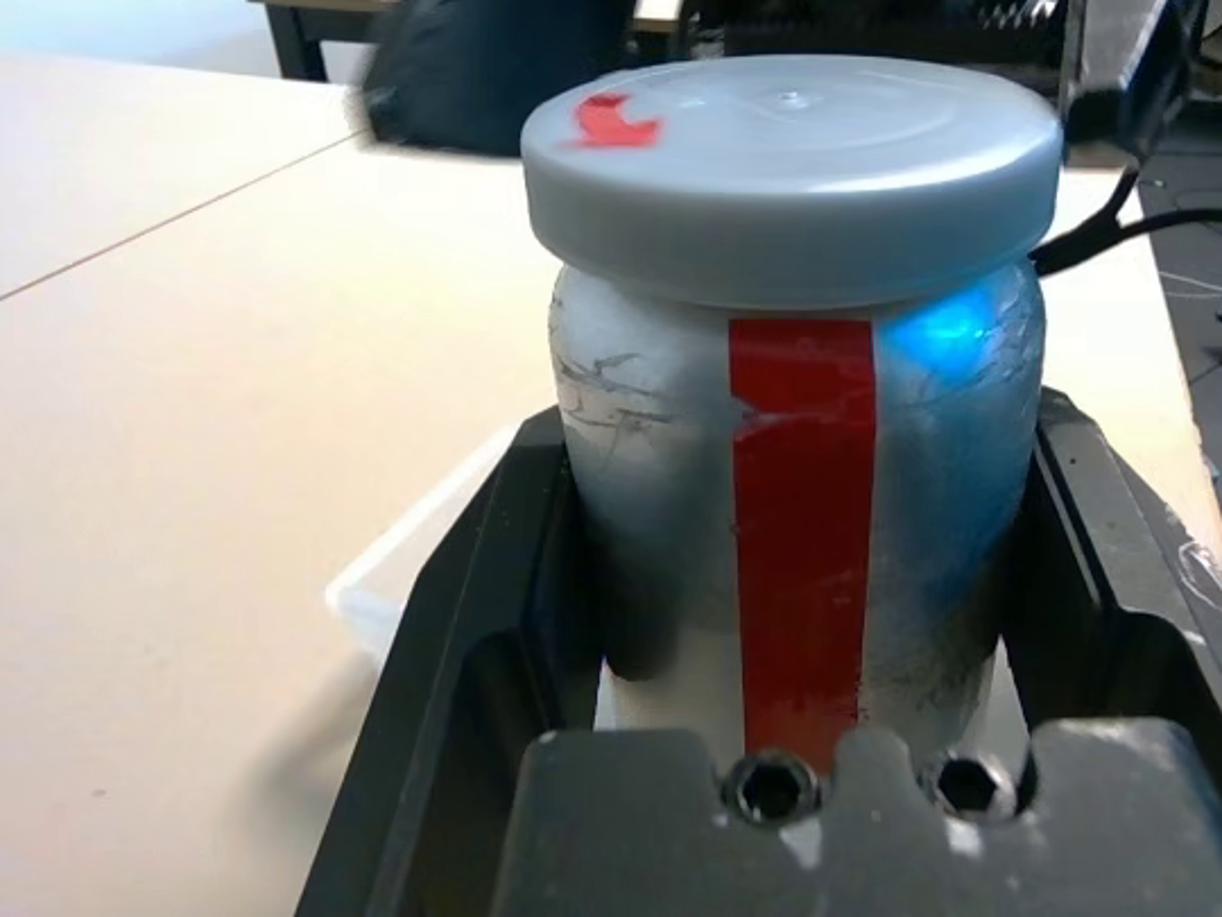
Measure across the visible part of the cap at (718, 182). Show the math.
Real span ≈ 4.8 cm
Opposite edges: (526, 182), (1055, 182)
Span in the image = 1055 - 526 = 529 px
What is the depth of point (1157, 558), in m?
0.084
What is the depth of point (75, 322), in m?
0.437
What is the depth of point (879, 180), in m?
0.071
